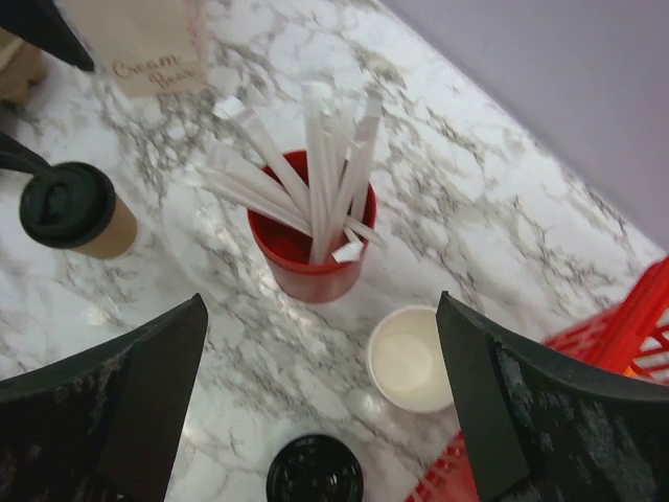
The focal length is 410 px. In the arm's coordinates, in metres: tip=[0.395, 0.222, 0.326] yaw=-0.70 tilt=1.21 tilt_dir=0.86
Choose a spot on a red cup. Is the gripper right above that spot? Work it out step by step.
Red cup: at (284, 246)
Spot straight below the gripper: (325, 368)
Gap right in the picture: about -0.041 m
Gap up in the picture: about 0.115 m
Picture right, in the arm's axes = (cos(yaw), sin(yaw)) = (cos(-0.70), sin(-0.70)) = (0.765, -0.644)
Picture up, in the arm's axes = (-sin(yaw), cos(yaw)) = (0.644, 0.765)
Move = gap right * picture right + gap up * picture up = -0.041 * (0.765, -0.644) + 0.115 * (0.644, 0.765) = (0.043, 0.114) m
Goal = tip + move = (0.395, 0.222) + (0.043, 0.114) = (0.438, 0.336) m
Distance to move = sqrt(0.043^2 + 0.114^2) = 0.122 m
Lined up (within 0.02 m)? 0.122 >= 0.02, so no
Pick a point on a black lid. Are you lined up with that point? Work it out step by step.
Black lid: at (315, 470)
Spot straight below the gripper: (325, 368)
Gap right in the picture: about -0.009 m
Gap up in the picture: about -0.096 m
Picture right, in the arm's axes = (cos(yaw), sin(yaw)) = (cos(-0.70), sin(-0.70)) = (0.765, -0.644)
Picture up, in the arm's axes = (-sin(yaw), cos(yaw)) = (0.644, 0.765)
Move = gap right * picture right + gap up * picture up = -0.009 * (0.765, -0.644) + (-0.096) * (0.644, 0.765) = (-0.069, -0.068) m
Goal = tip + move = (0.395, 0.222) + (-0.069, -0.068) = (0.326, 0.154) m
Distance to move = sqrt((-0.069)^2 + (-0.068)^2) = 0.097 m
Lined up (within 0.02 m)? 0.097 >= 0.02, so no
